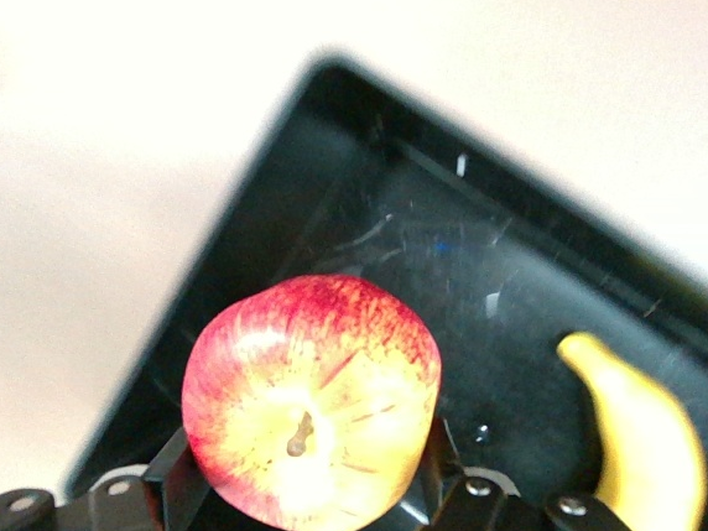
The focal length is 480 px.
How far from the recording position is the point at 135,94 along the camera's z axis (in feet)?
1.000

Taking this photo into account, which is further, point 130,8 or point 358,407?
point 130,8

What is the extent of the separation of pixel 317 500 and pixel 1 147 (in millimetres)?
350

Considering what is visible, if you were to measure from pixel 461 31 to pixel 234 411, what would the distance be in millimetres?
234

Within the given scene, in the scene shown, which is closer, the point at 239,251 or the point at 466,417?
the point at 239,251

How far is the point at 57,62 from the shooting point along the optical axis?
0.316 m

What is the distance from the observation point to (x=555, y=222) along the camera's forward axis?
211 millimetres

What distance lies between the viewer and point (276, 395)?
4.46 inches

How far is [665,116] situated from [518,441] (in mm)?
187

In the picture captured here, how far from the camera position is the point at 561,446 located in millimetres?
263

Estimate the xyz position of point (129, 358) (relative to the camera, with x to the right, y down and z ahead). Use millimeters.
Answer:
(-154, 64, 323)

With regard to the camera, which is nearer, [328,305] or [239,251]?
[328,305]

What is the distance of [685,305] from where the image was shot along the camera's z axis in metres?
0.205

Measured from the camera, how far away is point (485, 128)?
26.1 cm

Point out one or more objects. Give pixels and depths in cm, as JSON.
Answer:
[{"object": "red-and-yellow apple", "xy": [312, 406], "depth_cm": 11.3}, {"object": "box floor", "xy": [441, 232], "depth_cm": 26.8}, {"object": "banana", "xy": [644, 448], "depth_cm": 22.2}]

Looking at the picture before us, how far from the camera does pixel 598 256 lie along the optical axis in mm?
229

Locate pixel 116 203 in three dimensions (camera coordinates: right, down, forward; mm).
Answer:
(-157, -41, 314)
